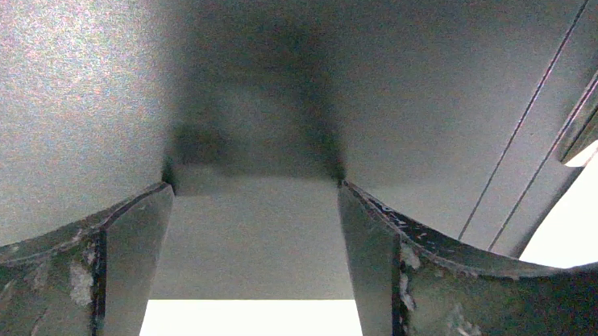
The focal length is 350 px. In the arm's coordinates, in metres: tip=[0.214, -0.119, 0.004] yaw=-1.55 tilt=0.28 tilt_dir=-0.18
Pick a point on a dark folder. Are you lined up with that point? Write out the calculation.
Dark folder: at (46, 71)
Spot straight below the gripper: (251, 185)
Error right in the picture ≈ -0.067 m
Error up in the picture ≈ 0.054 m
Picture right, in the arm's axes = (cos(yaw), sin(yaw)) = (cos(-1.55), sin(-1.55)) = (0.021, -1.000)
Picture up, in the arm's axes = (-sin(yaw), cos(yaw)) = (1.000, 0.021)
Move = error right × picture right + error up × picture up = -0.067 × (0.021, -1.000) + 0.054 × (1.000, 0.021) = (0.053, 0.068) m
Goal = tip + move = (0.214, -0.119) + (0.053, 0.068) = (0.267, -0.051) m
Distance to move = √(0.053² + 0.068²) = 0.086 m
Lined up (within 0.02 m)? 0.086 ≥ 0.02, so no
